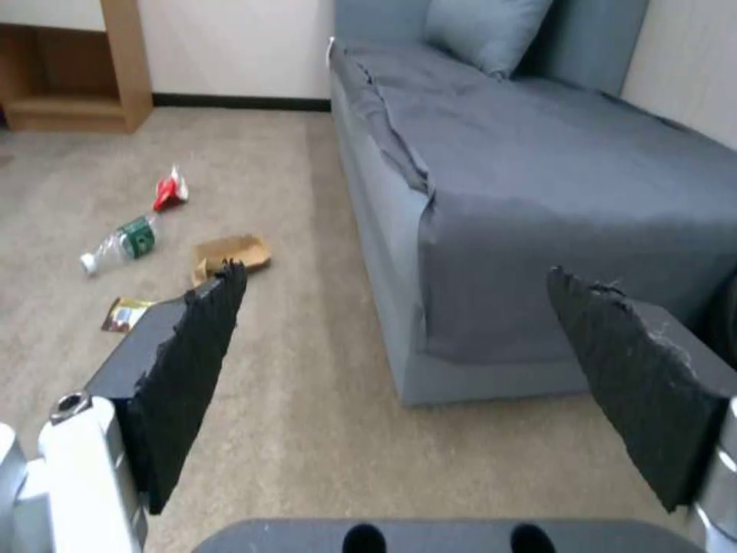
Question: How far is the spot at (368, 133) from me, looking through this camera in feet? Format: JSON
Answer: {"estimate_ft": 2.4}

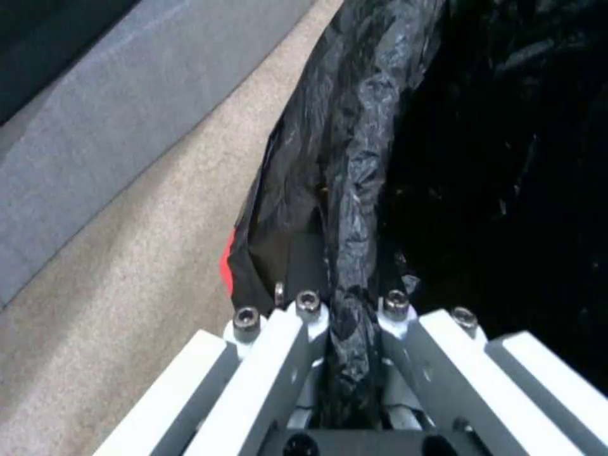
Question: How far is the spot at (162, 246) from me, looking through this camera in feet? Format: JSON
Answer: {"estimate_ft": 1.6}

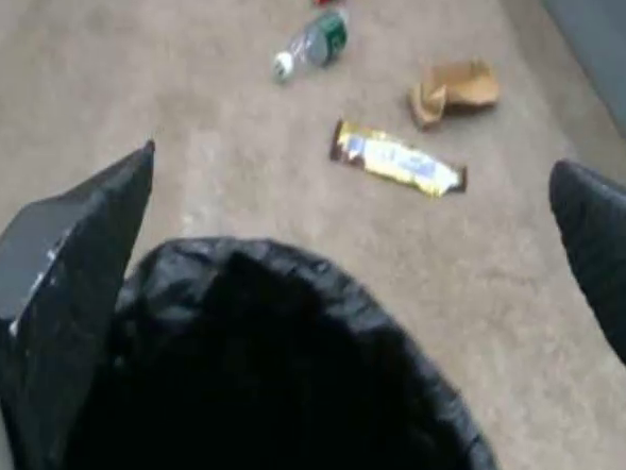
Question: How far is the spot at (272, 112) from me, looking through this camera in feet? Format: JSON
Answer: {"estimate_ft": 2.8}

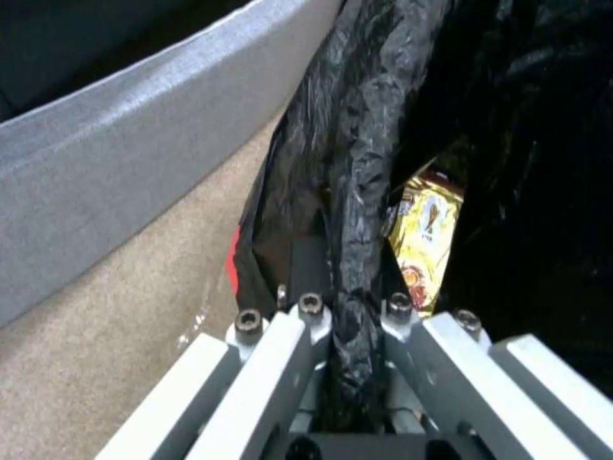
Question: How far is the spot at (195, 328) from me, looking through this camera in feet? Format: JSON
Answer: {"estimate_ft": 1.4}

